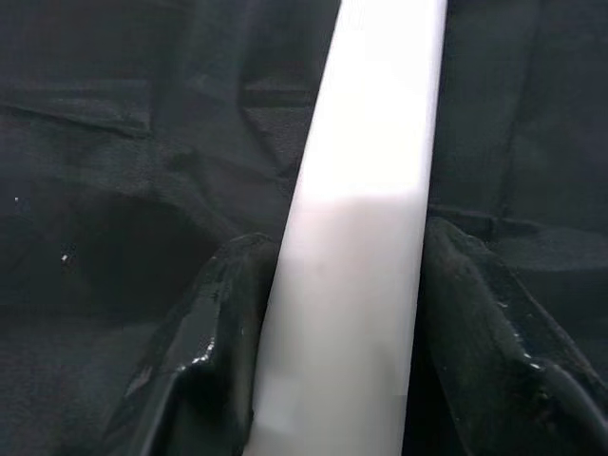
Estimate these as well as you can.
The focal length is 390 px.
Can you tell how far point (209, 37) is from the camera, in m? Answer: 0.128 m.
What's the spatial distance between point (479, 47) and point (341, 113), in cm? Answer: 5.9 cm.
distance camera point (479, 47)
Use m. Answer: 0.124 m.
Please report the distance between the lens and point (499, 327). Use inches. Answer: 2.4 in.
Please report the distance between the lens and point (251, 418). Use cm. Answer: 7.6 cm.
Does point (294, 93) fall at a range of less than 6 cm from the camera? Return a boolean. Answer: False
